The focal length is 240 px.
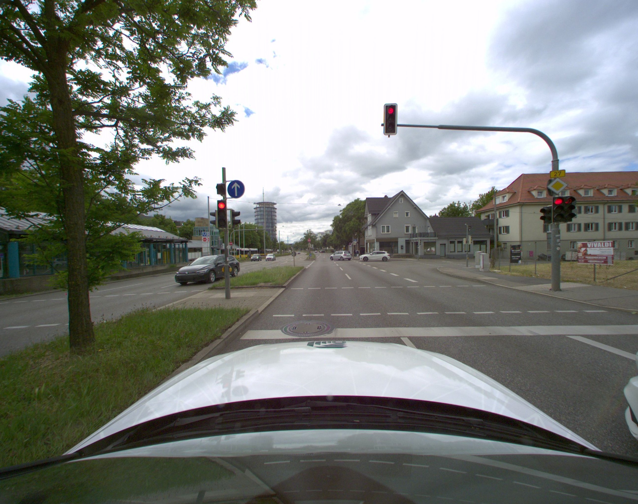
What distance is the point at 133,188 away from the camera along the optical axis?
160 inches

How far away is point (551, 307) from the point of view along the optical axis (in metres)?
6.21

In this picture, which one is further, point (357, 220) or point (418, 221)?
point (357, 220)

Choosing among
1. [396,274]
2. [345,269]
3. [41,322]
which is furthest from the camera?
[345,269]

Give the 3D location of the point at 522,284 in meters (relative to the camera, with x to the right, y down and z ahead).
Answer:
(8.10, 1.37, 9.69)

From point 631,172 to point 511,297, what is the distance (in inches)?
2526

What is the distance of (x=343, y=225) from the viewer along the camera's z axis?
60922 millimetres

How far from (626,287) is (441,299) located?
6.64m

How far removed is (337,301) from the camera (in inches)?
292

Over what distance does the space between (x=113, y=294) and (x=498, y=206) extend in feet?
175

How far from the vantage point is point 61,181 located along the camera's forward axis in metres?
3.16

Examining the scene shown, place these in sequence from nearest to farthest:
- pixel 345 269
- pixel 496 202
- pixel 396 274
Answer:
pixel 396 274, pixel 345 269, pixel 496 202

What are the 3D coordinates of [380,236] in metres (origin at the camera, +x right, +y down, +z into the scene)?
(10.37, -2.52, 43.63)

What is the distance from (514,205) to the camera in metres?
40.6

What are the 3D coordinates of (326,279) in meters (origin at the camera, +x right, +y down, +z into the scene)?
(0.16, 1.53, 12.94)

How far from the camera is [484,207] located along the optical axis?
48.3m

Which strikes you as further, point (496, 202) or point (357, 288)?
point (496, 202)

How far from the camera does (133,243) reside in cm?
356

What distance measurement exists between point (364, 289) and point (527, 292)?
5.65 metres

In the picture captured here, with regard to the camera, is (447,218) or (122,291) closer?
(122,291)

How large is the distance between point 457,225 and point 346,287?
38.7m

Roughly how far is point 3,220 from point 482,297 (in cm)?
2207

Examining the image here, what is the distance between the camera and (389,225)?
4367cm
